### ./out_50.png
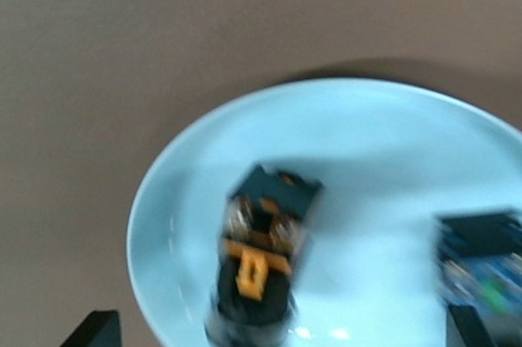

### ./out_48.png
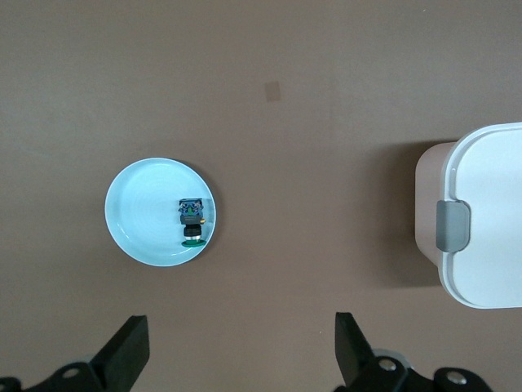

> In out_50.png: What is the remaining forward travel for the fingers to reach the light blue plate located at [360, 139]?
4.3 centimeters
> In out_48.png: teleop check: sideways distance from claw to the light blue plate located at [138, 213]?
20.3 centimeters left
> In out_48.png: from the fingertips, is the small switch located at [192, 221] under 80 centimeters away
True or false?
true
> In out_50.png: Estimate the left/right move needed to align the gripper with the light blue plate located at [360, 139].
2.5 centimeters right
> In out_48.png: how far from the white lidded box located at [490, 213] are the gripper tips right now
35.7 centimeters
